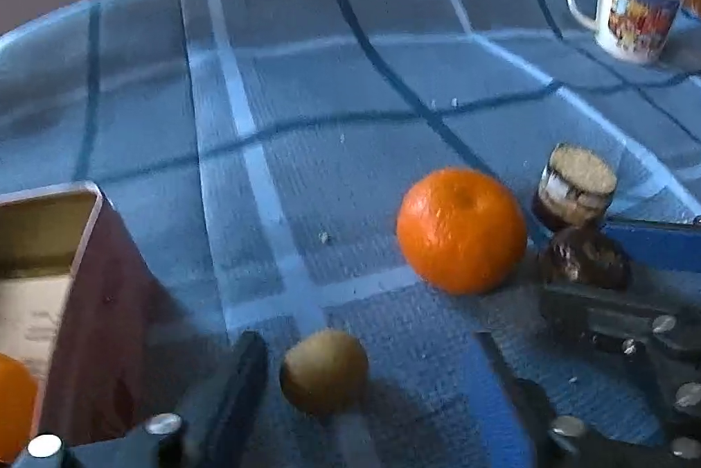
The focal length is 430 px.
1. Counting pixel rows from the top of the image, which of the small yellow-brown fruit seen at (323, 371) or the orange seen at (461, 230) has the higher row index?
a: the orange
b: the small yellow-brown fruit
b
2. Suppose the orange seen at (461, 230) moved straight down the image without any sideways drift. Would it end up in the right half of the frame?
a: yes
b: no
a
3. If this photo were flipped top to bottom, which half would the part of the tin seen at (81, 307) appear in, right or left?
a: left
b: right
a
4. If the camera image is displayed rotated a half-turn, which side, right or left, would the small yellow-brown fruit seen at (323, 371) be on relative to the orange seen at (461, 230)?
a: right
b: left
a
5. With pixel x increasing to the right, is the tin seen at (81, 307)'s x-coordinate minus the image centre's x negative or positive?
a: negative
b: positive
a
